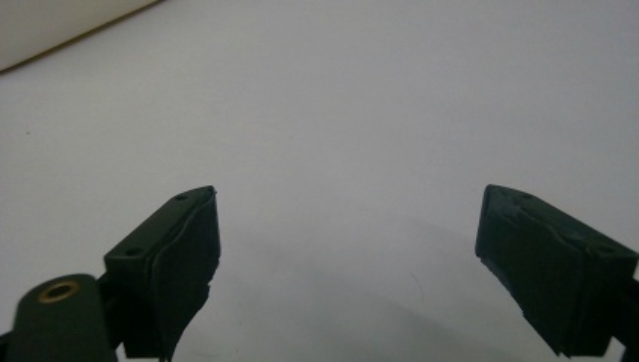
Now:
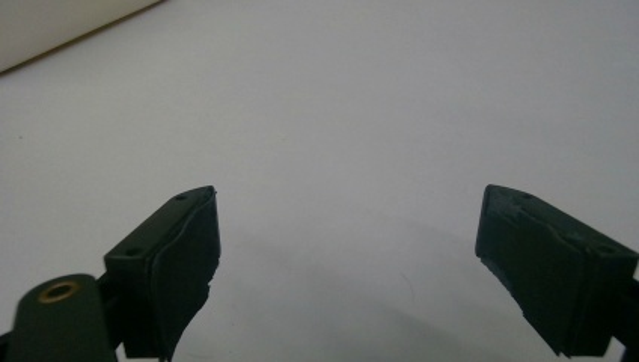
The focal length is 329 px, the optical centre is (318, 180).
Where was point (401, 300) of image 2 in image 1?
[406, 300]
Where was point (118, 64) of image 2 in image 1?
[120, 62]
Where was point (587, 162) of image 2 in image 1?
[593, 160]
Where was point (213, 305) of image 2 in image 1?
[216, 304]
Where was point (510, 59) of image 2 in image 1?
[514, 57]
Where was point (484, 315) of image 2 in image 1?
[490, 315]
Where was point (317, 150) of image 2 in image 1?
[320, 148]
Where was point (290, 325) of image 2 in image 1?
[294, 324]
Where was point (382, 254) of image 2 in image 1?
[386, 253]
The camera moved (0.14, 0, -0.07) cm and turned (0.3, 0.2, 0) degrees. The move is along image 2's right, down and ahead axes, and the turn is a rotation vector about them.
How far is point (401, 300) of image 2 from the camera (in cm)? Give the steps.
Match in image 1: (406, 300)
Lens distortion: small
With the camera's turn undone = (406, 300) rotated by (-0.3, -0.2, 0) degrees = (405, 302)
Disparity in x = 405 - 401 = 4 px, too small to triangulate
Estimated depth ≈ 12.4 cm
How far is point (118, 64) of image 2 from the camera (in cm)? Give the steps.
Match in image 1: (120, 62)
Lens distortion: small
With the camera's turn undone = (120, 62) rotated by (-0.3, -0.2, 0) degrees = (119, 64)
Disparity in x = 119 - 118 = 1 px, too small to triangulate
Estimated depth ≈ 28.0 cm
